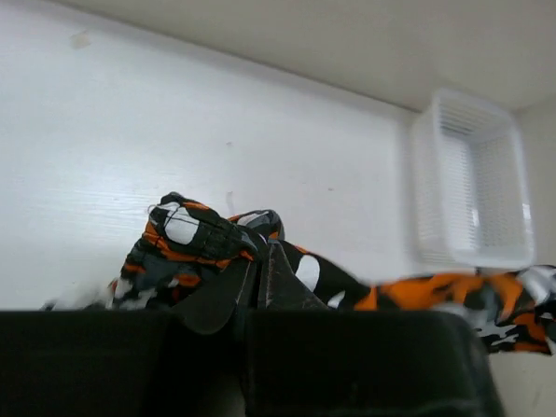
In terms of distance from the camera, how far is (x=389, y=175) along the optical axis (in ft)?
2.493

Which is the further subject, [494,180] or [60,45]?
[494,180]

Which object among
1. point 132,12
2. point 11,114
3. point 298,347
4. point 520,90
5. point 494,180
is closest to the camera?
point 298,347

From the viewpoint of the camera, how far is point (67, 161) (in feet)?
1.637

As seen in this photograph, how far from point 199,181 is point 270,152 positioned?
0.463ft

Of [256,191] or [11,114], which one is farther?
[256,191]

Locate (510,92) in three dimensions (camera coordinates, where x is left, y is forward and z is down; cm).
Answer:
(-47.4, 74.0, -23.5)

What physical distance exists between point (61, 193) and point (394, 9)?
1.756 ft

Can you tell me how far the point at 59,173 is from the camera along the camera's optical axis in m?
0.492

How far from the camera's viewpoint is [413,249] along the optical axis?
74.9 cm

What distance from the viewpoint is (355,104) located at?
0.758 m

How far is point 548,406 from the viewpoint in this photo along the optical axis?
2.365 feet

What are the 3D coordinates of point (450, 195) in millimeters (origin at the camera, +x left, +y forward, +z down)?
(-392, 832, -30)

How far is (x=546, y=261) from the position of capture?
0.747m

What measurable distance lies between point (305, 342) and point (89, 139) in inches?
22.30

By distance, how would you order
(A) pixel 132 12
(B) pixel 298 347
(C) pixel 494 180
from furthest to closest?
(C) pixel 494 180 > (A) pixel 132 12 > (B) pixel 298 347

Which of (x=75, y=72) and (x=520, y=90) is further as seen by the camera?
(x=520, y=90)

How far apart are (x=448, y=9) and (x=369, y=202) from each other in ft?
1.133

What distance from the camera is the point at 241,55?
64.7 centimetres

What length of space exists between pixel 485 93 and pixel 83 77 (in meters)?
0.743

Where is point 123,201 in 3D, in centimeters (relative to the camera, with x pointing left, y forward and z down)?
(22.1, 52.1, -1.1)

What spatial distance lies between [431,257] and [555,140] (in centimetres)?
35.1

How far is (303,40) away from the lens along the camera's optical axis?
603 mm
